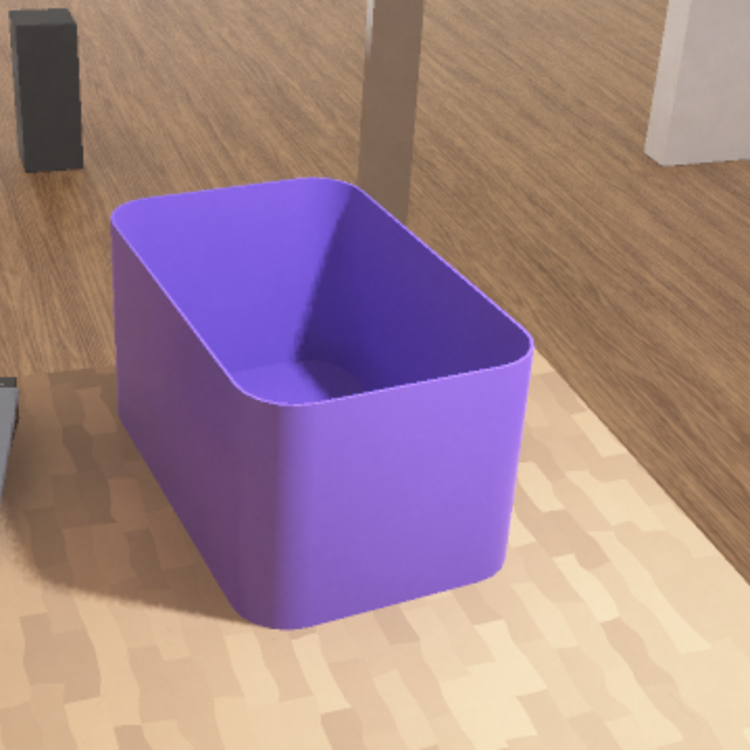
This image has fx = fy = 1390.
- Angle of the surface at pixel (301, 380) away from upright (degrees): 90
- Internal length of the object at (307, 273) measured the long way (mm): 336
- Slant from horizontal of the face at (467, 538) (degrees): 90
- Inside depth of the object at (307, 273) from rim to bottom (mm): 175
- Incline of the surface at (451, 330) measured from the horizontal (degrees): 90
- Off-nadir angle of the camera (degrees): 60
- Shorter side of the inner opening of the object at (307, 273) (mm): 209
